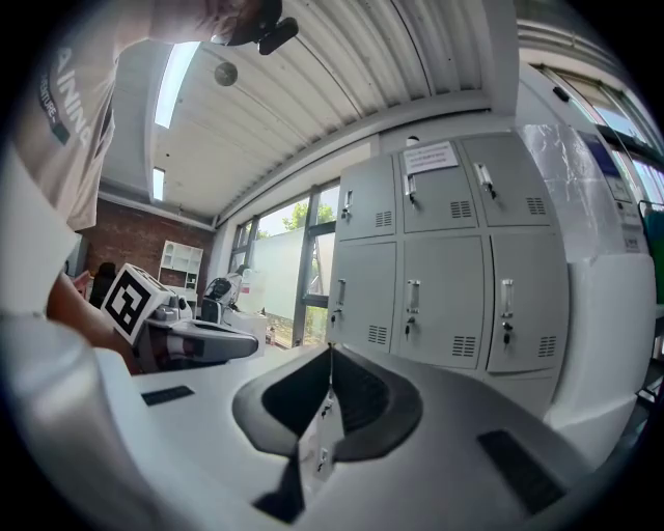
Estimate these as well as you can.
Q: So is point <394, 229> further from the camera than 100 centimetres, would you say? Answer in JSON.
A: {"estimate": false}
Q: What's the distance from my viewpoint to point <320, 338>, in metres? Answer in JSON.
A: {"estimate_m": 1.642}
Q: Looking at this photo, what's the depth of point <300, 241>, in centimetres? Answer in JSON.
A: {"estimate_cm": 205.5}
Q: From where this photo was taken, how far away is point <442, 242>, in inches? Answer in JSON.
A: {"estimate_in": 18.3}
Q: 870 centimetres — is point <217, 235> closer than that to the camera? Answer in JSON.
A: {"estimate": true}
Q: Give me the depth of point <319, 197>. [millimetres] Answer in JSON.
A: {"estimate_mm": 2030}
